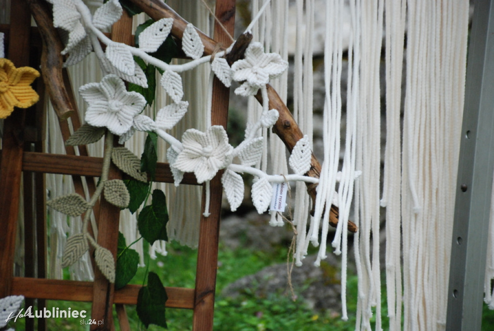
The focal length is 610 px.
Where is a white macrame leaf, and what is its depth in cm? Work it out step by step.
Position in the image: (128, 78)
Opposite edges: (100, 62), (147, 81)
Span in the image = sqrt((147 - 100)^2 + (81 - 62)^2) = 51 px
True span ≈ 7.8 cm
Distance = focal length * true span / span in the image = 610 * 7.8 / 51 = 93.3 cm
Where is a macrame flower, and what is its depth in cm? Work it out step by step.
Position in the image: (111, 104)
Opposite edges: (81, 86), (133, 117)
Span in the image = sqrt((133 - 81)^2 + (117 - 86)^2) = 61 px
True span ≈ 9.2 cm
Distance = focal length * true span / span in the image = 610 * 9.2 / 61 = 92.0 cm
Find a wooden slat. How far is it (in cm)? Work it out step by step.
Position in the image: (87, 290)
Opposite edges: (12, 286), (192, 299)
Span in the image = sqrt((192 - 12)^2 + (299 - 286)^2) = 180 px
True span ≈ 28.3 cm
Distance = focal length * true span / span in the image = 610 * 28.3 / 180 = 95.9 cm
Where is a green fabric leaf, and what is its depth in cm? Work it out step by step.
Position in the image: (125, 263)
Opposite edges: (122, 287), (123, 234)
Span in the image = sqrt((123 - 122)^2 + (287 - 234)^2) = 53 px
True span ≈ 8.3 cm
Distance = focal length * true span / span in the image = 610 * 8.3 / 53 = 95.5 cm
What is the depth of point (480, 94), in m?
0.993
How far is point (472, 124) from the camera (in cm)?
99.8
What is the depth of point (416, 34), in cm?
101.7
